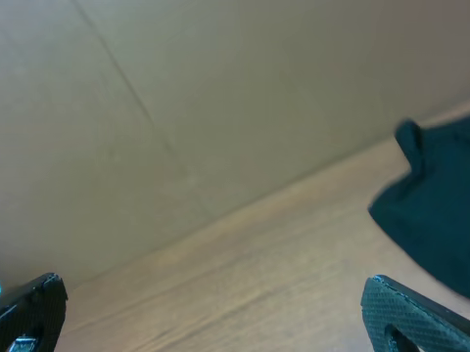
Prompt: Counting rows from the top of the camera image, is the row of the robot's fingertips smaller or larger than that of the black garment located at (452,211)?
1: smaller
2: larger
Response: 2: larger

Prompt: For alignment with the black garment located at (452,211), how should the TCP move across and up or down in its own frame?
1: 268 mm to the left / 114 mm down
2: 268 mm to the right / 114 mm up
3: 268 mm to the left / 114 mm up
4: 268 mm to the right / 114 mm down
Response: 4: 268 mm to the right / 114 mm down

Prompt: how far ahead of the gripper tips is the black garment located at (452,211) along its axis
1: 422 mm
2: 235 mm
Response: 2: 235 mm

